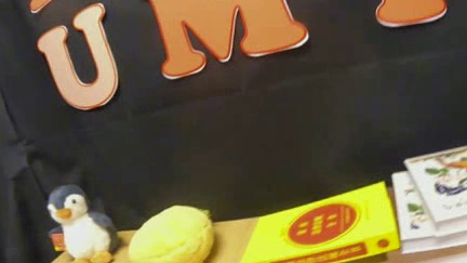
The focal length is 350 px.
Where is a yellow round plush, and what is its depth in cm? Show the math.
Position in the image: (174, 238)
Edges: (130, 241), (213, 241)
Span in pixels = 213 − 130 = 83 px
Actual span ≈ 15.4 cm
Depth = focal length × actual span ÷ span in pixels = 350 × 15.4 ÷ 83 = 64.9 cm
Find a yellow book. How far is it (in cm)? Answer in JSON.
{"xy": [337, 229], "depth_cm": 53.0}
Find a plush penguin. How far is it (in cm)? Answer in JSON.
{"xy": [88, 229], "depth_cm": 73.8}
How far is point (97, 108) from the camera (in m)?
0.97
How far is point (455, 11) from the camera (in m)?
0.59
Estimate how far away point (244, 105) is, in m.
0.82
